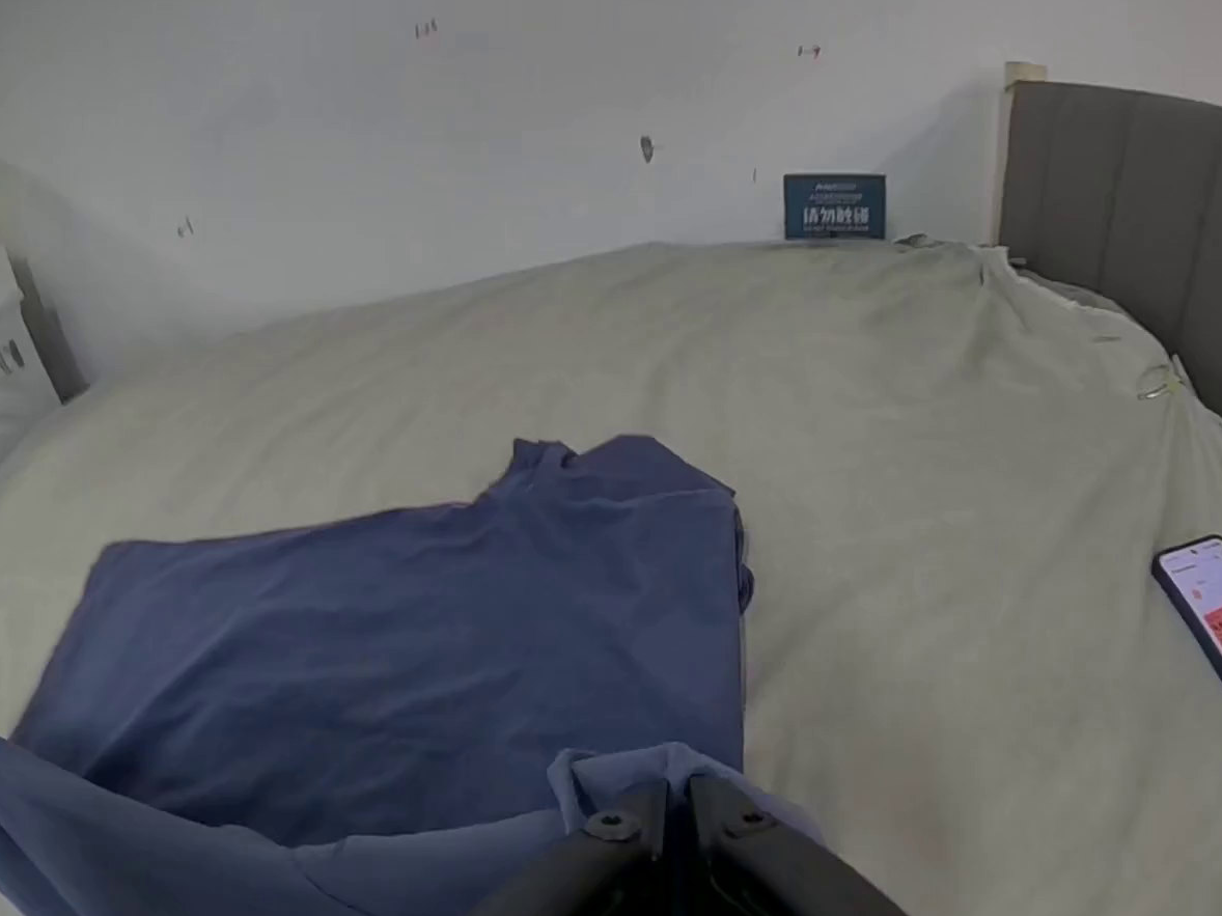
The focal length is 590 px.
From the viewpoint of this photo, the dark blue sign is 35.2 in away.
